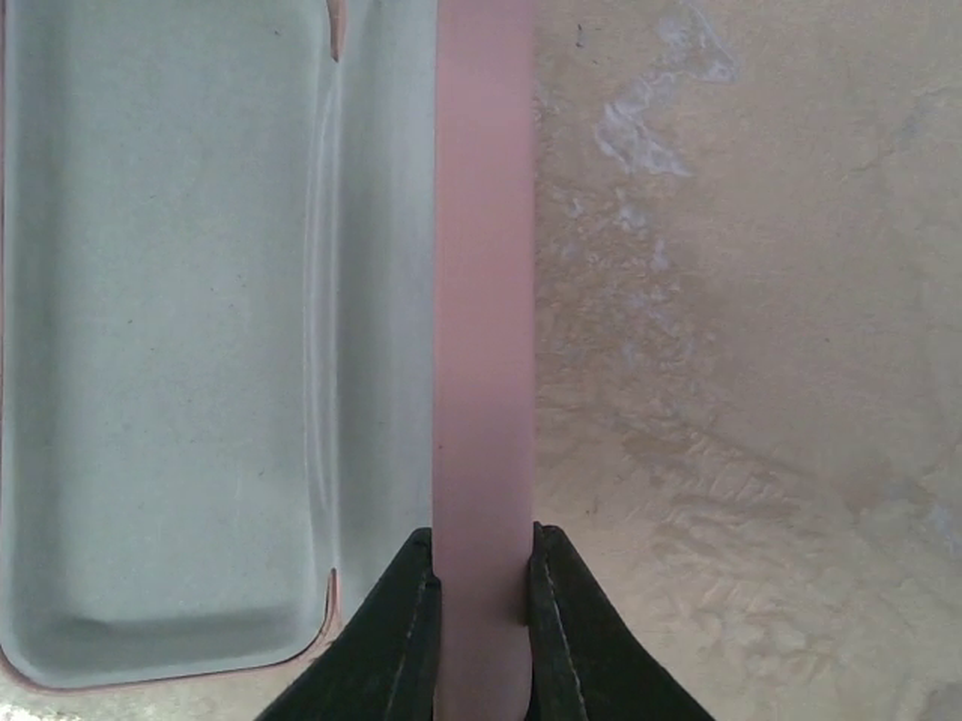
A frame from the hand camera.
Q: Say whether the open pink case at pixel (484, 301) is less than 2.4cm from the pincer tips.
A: no
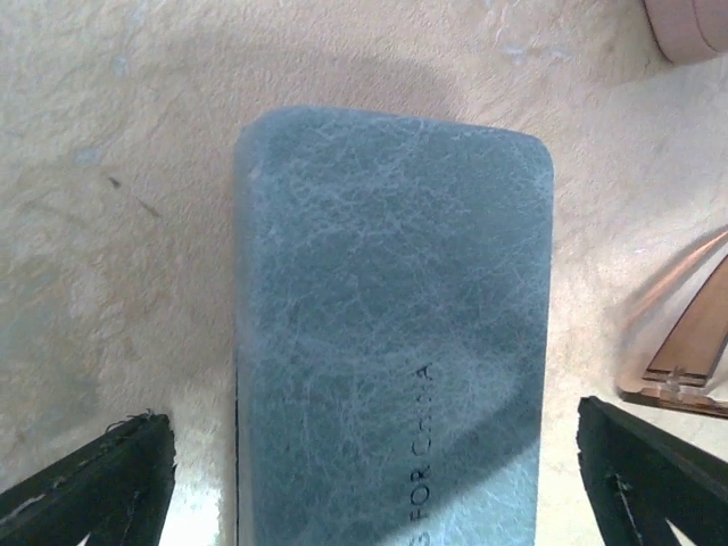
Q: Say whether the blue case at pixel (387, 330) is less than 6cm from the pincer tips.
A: yes
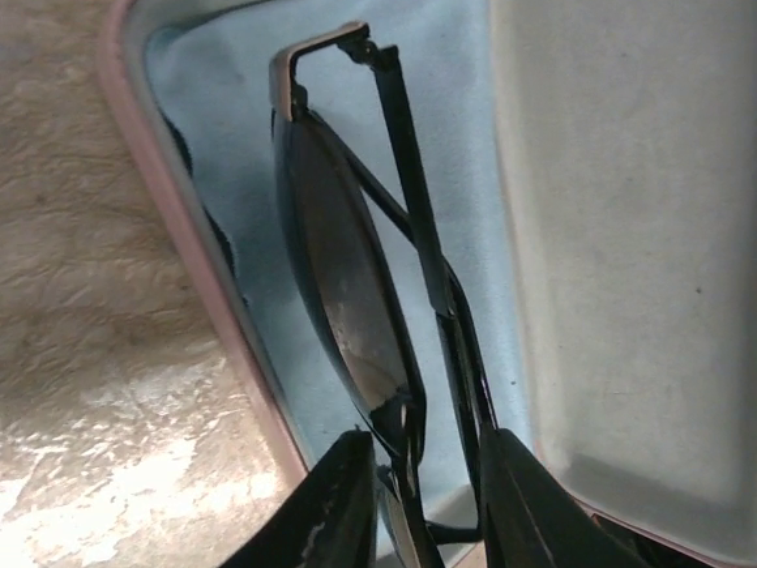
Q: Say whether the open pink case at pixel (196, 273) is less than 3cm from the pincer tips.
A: no
